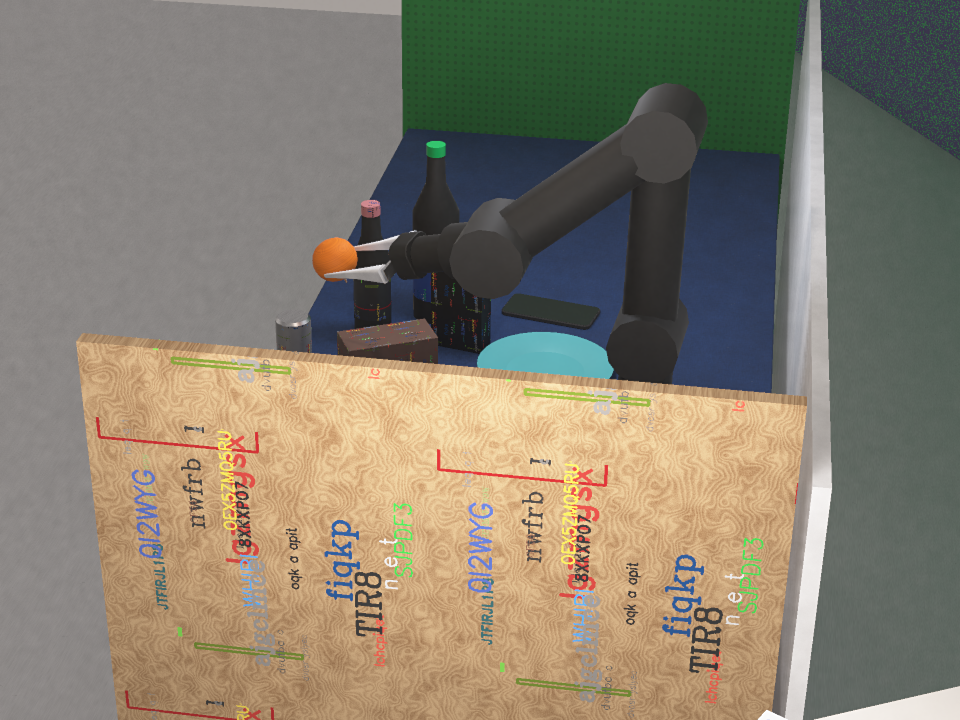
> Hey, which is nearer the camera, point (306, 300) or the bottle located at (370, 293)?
The bottle located at (370, 293)
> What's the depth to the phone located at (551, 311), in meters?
Approximately 2.95 m
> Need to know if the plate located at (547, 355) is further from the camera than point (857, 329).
No
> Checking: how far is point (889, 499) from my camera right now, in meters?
Approximately 4.12 m
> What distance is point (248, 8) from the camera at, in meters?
Approximately 7.31 m
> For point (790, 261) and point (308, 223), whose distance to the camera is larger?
Point (308, 223)
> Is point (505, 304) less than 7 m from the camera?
Yes
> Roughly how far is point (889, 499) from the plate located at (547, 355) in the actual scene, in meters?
Approximately 1.58 m
